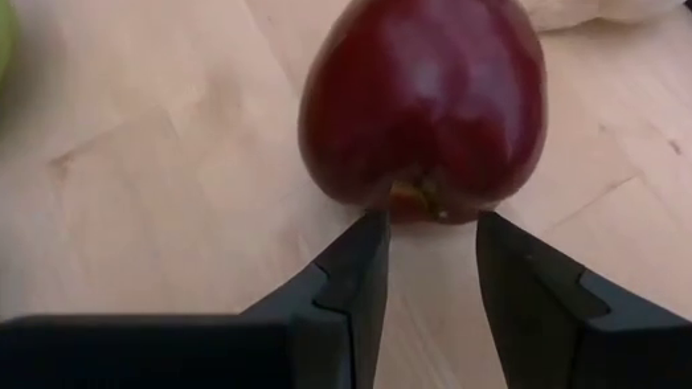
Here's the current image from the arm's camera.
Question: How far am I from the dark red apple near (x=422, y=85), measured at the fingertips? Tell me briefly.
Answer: Something like 36 mm.

